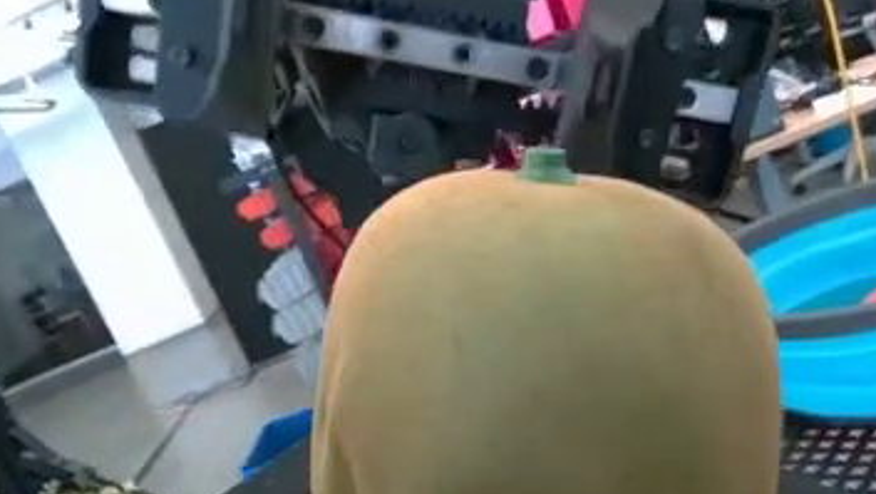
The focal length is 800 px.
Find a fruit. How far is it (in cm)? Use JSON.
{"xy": [547, 433], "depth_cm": 6.8}
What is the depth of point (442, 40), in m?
0.22
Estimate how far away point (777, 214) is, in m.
0.51
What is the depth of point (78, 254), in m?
4.84
